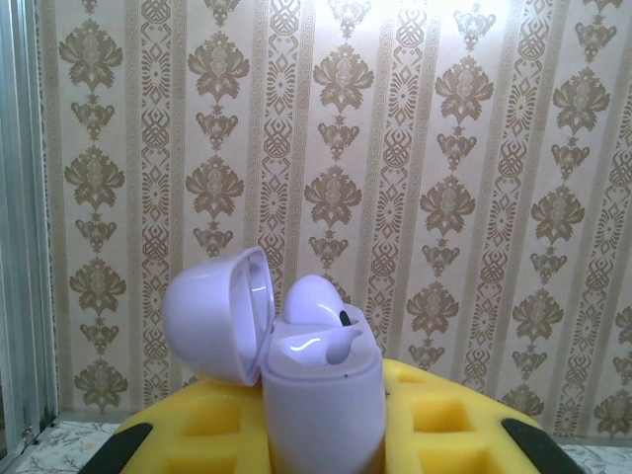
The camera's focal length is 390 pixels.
the lilac charging case at x=324, y=394–the spot at pixel x=246, y=42 distance (cm): 45.3
camera range to the lilac charging case at x=324, y=394 (cm): 5.4
sensor-to-spot at pixel x=540, y=386 distance (cm): 52.3
